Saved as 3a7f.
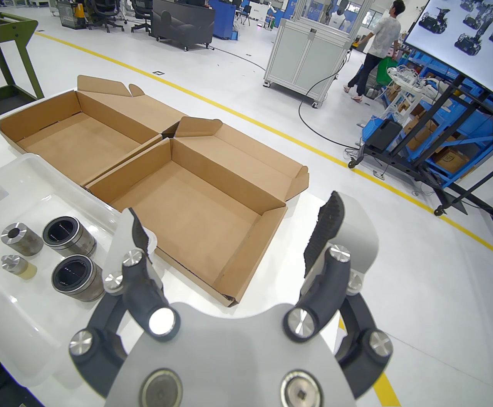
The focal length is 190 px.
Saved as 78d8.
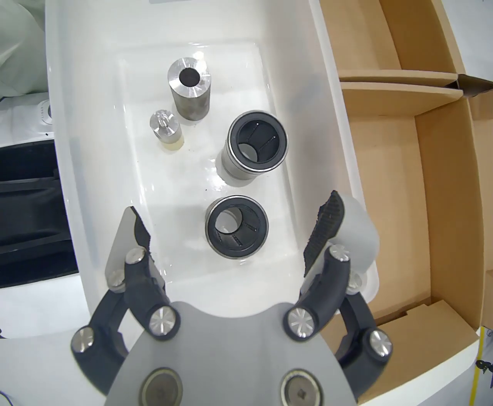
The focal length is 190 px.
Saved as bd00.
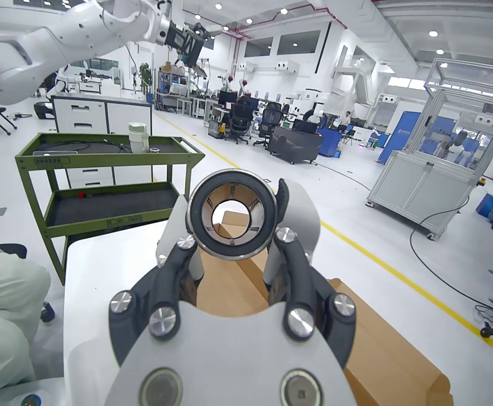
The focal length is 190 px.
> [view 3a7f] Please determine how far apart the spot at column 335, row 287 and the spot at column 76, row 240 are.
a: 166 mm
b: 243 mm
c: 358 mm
c: 358 mm
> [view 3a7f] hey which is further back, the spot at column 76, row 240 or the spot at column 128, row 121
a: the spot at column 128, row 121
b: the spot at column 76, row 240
a: the spot at column 128, row 121
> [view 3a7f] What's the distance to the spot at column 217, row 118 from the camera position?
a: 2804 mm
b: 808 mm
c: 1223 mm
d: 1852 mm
d: 1852 mm
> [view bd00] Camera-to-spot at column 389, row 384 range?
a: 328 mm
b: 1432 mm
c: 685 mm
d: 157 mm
a: 328 mm
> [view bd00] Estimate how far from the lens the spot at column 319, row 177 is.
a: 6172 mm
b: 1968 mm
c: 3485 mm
c: 3485 mm
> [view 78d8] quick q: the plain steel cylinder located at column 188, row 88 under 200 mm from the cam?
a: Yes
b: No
a: Yes
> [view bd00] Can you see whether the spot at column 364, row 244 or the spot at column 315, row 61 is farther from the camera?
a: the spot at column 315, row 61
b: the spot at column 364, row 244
a: the spot at column 315, row 61
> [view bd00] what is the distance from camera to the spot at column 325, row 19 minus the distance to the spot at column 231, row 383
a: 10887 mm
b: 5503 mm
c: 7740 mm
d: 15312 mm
b: 5503 mm
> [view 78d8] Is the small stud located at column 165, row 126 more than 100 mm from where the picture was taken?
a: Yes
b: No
a: Yes
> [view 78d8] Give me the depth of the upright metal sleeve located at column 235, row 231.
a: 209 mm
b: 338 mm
a: 209 mm
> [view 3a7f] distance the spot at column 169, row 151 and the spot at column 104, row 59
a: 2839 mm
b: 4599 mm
a: 2839 mm
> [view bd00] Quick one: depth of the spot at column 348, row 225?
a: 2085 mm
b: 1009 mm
a: 2085 mm
